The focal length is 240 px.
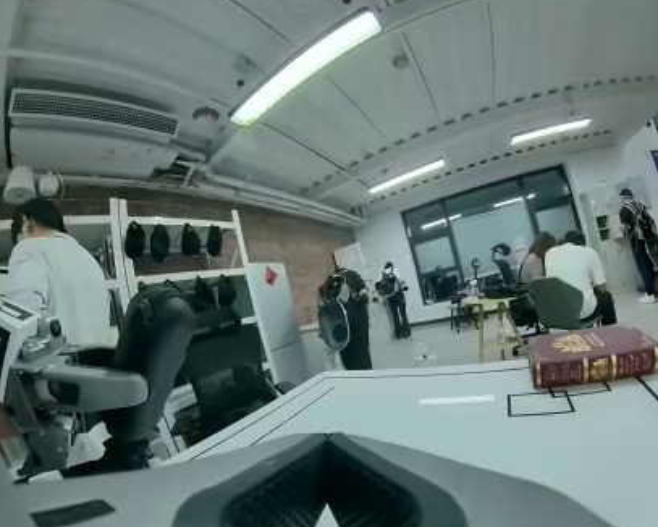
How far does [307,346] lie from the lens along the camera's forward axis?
8.235ft

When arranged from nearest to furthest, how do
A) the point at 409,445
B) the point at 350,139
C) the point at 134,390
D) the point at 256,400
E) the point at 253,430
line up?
the point at 134,390, the point at 409,445, the point at 253,430, the point at 256,400, the point at 350,139

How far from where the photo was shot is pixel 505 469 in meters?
0.166

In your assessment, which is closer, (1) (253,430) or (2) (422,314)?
(1) (253,430)

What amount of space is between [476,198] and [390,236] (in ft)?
6.230

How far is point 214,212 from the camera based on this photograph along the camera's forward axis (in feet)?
9.324

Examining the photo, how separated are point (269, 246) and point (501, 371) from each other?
329.3cm

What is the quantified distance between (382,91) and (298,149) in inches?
48.14

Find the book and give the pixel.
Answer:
[595, 356]

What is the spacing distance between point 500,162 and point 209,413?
5.782 metres

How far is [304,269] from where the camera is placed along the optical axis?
3.881 m

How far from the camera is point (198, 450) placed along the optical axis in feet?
1.158

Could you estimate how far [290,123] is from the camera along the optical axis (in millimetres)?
2557

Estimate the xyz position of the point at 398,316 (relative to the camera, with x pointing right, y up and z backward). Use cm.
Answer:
(124.8, -91.6, -418.2)

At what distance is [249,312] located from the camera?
206.8cm

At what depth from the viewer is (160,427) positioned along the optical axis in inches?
43.25

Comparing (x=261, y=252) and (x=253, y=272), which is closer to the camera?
(x=253, y=272)

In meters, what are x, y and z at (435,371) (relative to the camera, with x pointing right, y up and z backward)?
(0.255, -0.248, -0.509)
